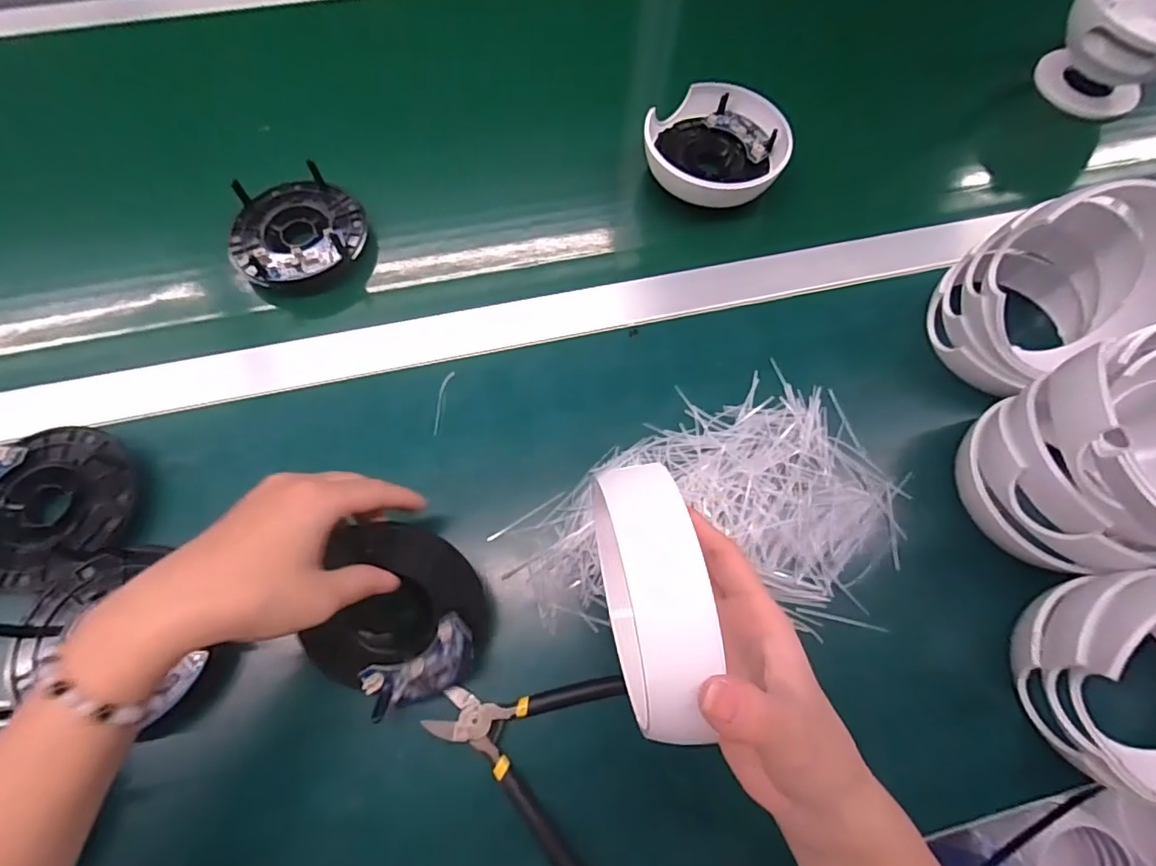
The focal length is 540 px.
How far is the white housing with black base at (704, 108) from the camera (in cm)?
45.0
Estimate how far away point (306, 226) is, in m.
0.403
